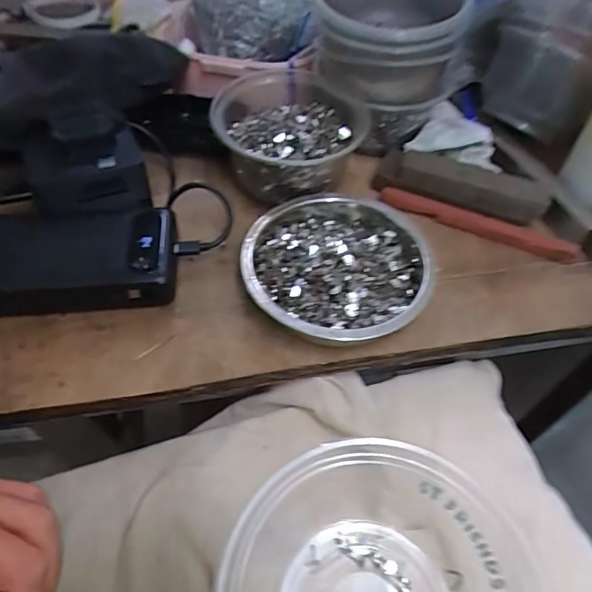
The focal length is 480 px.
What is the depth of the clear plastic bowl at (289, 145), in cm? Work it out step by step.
Edges: (209, 122), (370, 122)
True size ≈ 12.6 cm
Size in pixels = 370 - 209 = 161 px
Depth = focal length · true size / size in pixels = 480 · 12.6 / 161 = 37.6 cm
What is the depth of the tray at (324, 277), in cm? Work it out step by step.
Edges: (239, 268), (434, 268)
True size ≈ 13.1 cm
Size in pixels = 434 - 239 = 195 px
Depth = focal length · true size / size in pixels = 480 · 13.1 / 195 = 32.2 cm
